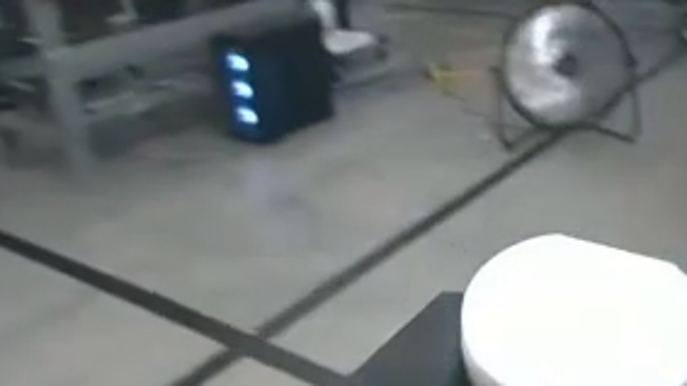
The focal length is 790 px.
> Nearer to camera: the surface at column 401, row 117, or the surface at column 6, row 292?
surface at column 6, row 292
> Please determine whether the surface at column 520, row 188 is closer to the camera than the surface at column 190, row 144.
yes
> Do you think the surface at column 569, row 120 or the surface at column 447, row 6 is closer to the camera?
surface at column 569, row 120
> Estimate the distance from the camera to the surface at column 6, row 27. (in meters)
3.5
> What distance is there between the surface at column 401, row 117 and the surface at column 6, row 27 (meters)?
1.7
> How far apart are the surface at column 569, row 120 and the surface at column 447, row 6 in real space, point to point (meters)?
2.2
